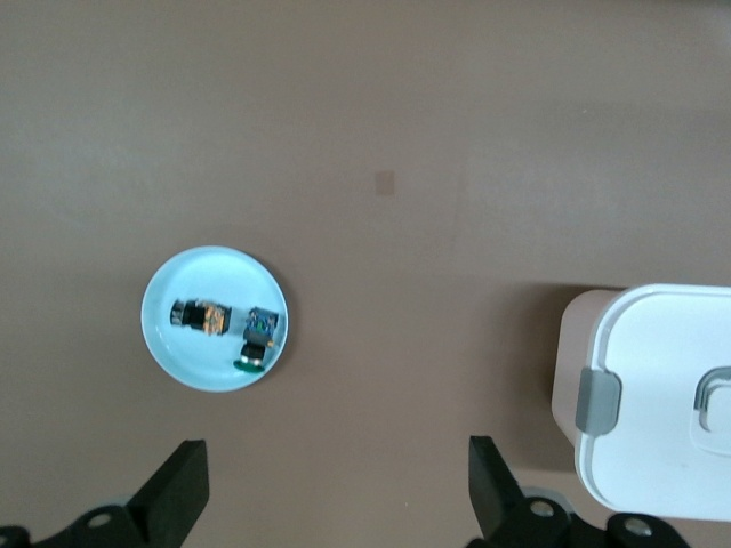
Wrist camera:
Q: Which way is the blue plate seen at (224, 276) from the fingertips, left or right, and how far?
A) 17.5 centimetres left
B) 17.5 centimetres right
A: A
Q: Is the gripper going to be short of the blue plate even after moving 30 centimetres in the direction it points?
A) No
B) Yes
A: B
Q: Up or down, in the image from the gripper's camera, to point the fingers at the blue plate?
A) down
B) up
A: B
